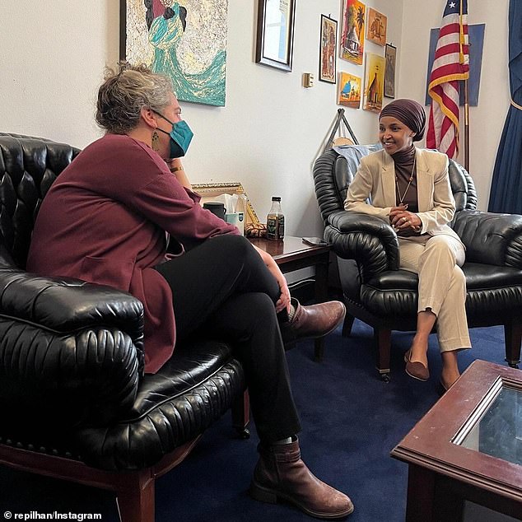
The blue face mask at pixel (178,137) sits 249cm from the camera.
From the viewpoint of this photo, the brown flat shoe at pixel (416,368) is 298cm away.
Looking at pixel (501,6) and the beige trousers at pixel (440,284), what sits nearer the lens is the beige trousers at pixel (440,284).
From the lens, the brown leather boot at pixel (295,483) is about 231cm away.
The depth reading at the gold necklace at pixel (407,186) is 341cm.
